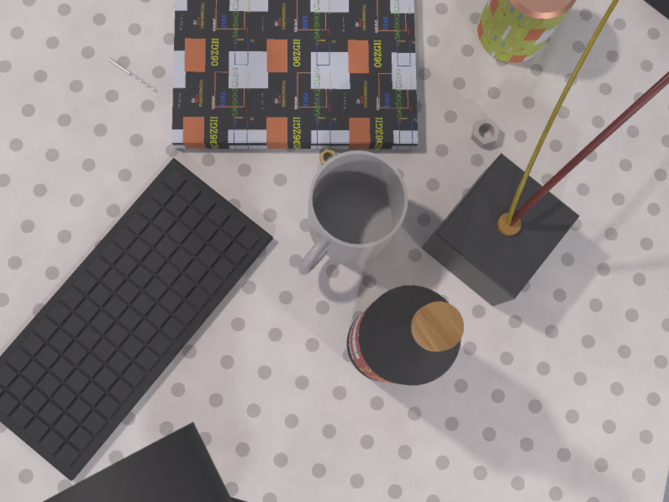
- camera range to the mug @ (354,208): 77.0 centimeters
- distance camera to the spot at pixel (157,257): 73.9 centimeters
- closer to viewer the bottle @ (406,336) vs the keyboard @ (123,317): the bottle
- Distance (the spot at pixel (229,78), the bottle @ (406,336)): 38.9 centimeters
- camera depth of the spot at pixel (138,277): 73.5 centimeters
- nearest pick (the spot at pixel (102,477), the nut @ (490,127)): the spot at pixel (102,477)
